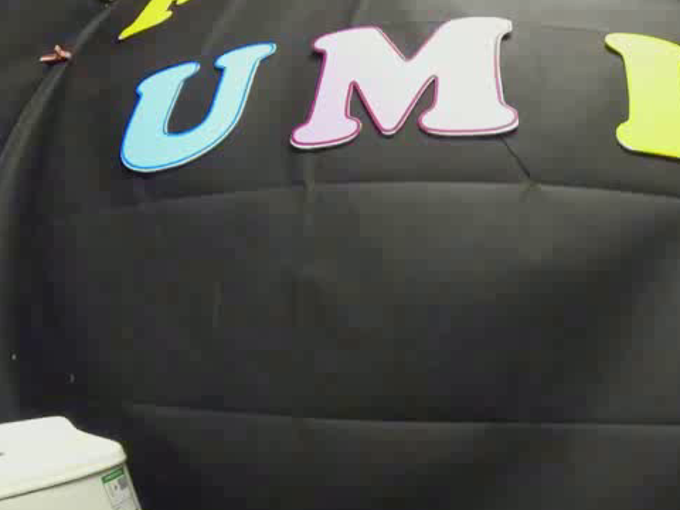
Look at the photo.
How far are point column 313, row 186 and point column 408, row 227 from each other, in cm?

About 17.5 cm apart.

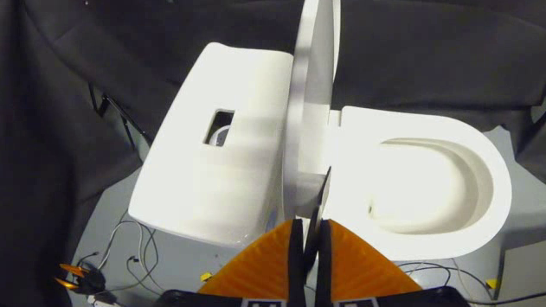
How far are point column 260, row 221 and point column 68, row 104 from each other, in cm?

About 91.7 cm apart.

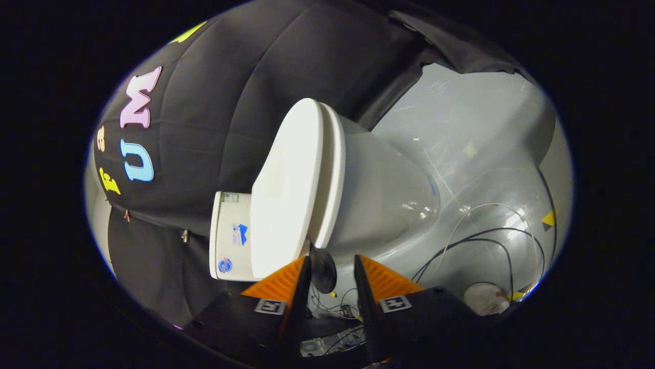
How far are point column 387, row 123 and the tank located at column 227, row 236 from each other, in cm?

About 79.5 cm apart.

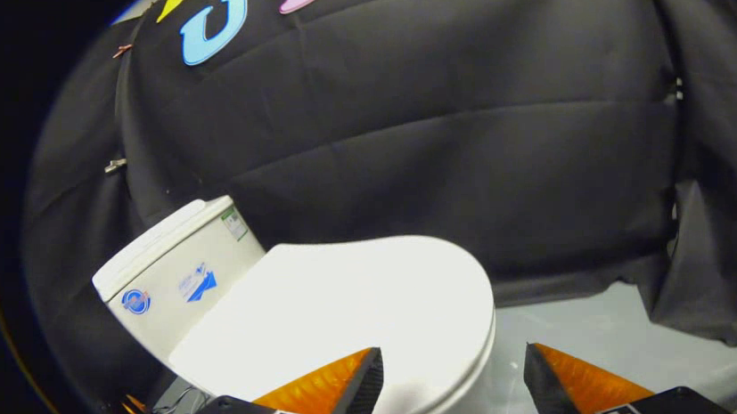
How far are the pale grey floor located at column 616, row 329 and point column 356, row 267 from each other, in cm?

About 68.1 cm apart.

